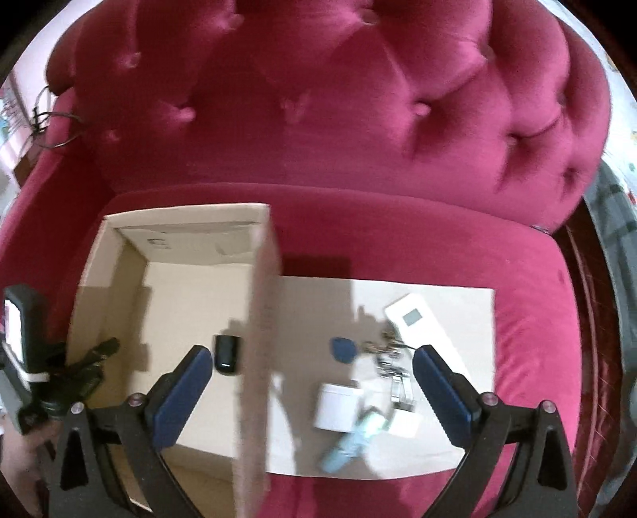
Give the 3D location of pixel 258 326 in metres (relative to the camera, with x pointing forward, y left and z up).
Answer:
(0.200, 0.047, -0.043)

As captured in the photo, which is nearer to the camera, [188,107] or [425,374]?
[425,374]

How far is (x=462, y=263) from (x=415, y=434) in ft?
0.808

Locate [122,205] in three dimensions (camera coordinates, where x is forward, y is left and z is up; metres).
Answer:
(0.399, 0.418, 0.153)

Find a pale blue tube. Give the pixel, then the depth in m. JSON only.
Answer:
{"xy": [354, 442], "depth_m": 0.213}

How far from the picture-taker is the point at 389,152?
326 mm

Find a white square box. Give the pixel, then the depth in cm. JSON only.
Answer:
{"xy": [337, 407], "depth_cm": 22.9}

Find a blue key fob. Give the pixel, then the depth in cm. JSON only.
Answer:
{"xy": [343, 349], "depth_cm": 27.4}

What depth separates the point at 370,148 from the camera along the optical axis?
1.064 feet

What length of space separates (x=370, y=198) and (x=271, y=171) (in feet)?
0.554

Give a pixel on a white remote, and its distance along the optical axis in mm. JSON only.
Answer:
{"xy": [418, 323], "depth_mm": 269}

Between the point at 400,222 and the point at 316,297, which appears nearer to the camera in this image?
the point at 316,297

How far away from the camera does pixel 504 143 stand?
0.878 ft

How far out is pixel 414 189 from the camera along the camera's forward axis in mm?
372

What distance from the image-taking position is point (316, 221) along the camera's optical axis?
353 millimetres

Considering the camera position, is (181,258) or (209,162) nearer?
(181,258)

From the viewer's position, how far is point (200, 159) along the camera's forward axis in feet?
1.193

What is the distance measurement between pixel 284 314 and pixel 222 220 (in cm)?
13.2

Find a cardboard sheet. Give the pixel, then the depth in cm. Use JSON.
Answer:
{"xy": [479, 345], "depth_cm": 26.6}

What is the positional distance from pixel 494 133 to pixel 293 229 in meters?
0.360

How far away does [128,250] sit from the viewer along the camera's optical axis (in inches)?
10.36

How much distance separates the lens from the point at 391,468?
0.691ft
